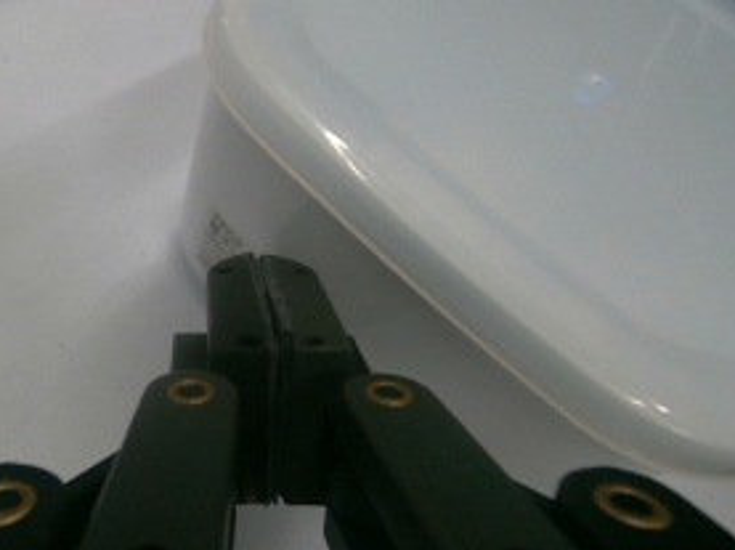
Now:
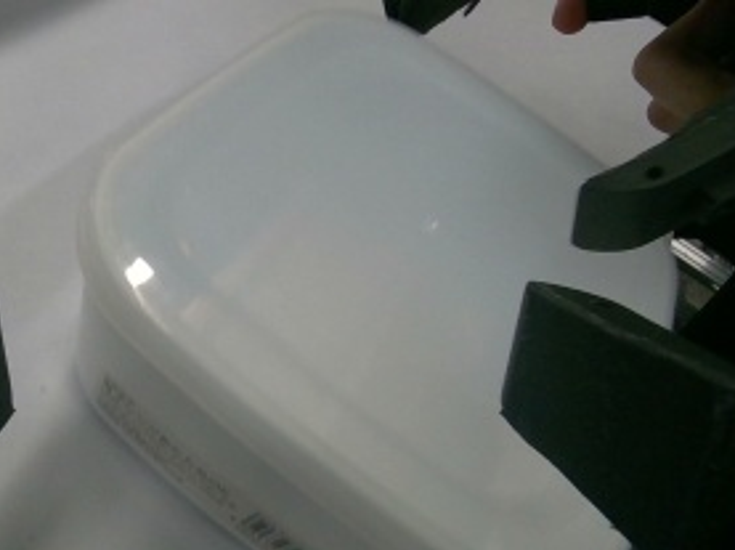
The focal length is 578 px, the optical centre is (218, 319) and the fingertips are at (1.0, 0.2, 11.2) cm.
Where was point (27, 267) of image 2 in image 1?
[128, 149]
